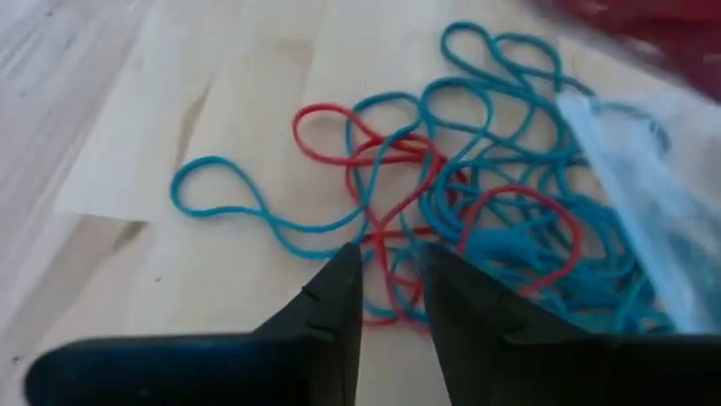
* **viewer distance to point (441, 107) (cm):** 17
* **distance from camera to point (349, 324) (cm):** 7
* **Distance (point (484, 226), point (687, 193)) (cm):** 9
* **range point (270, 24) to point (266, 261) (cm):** 13
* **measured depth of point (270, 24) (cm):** 19
